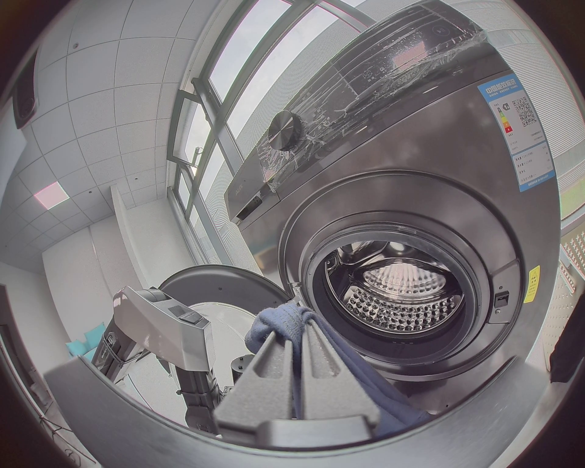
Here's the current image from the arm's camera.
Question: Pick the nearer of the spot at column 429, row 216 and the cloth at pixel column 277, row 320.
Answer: The cloth at pixel column 277, row 320.

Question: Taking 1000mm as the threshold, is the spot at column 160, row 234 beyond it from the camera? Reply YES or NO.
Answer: YES.

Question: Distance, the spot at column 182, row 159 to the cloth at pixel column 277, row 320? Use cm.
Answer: 331.3cm.

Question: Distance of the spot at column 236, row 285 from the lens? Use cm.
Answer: 32.8cm.

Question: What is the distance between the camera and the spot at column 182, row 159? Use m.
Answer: 2.341m.

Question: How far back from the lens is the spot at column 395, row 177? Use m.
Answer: 0.150m.

